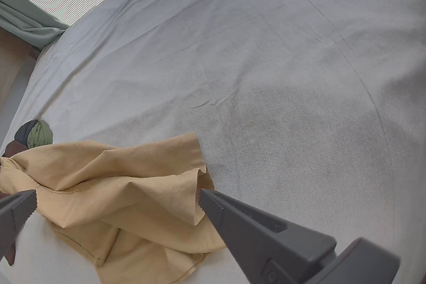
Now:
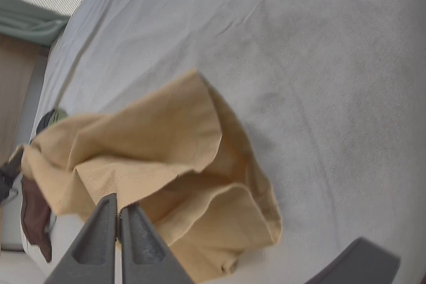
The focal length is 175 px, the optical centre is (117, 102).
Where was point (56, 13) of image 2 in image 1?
[54, 20]
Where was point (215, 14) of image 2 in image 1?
[197, 89]
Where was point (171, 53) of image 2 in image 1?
[156, 109]
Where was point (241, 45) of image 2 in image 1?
[209, 122]
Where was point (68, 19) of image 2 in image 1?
[65, 28]
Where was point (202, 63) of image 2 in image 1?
[178, 126]
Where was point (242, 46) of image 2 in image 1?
[210, 124]
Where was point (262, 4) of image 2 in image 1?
[235, 93]
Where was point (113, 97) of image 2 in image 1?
[99, 129]
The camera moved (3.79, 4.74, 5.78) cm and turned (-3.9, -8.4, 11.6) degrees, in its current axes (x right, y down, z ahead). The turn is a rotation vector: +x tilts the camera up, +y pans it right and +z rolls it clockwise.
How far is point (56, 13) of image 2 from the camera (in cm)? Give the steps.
In image 1: (54, 20)
Lens distortion: too large to triangulate
Depth by eye ≈ 116.1 cm
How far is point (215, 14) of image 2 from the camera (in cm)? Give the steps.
In image 1: (197, 89)
Lens distortion: too large to triangulate
Depth by eye ≈ 21.1 cm
